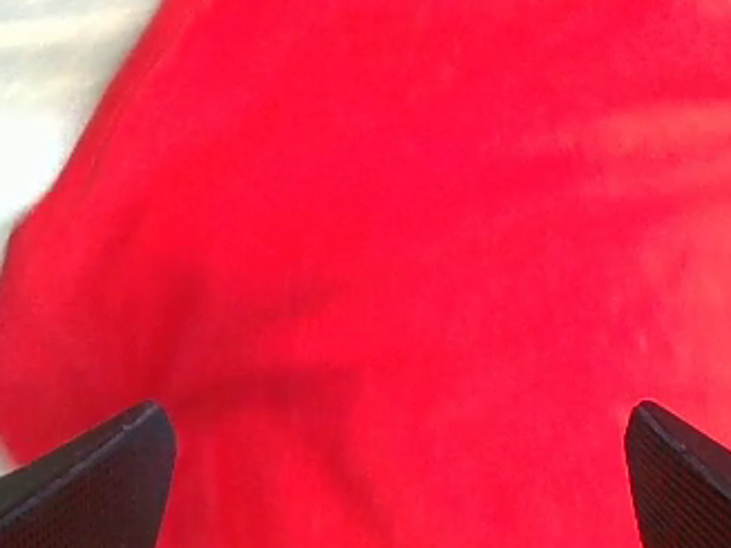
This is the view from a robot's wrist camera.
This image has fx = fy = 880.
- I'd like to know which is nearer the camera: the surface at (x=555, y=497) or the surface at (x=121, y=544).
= surface at (x=121, y=544)
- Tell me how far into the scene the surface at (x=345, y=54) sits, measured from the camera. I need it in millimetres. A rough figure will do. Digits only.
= 193
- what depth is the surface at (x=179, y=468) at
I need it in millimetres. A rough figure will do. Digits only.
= 193
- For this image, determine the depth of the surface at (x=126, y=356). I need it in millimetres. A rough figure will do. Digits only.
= 189
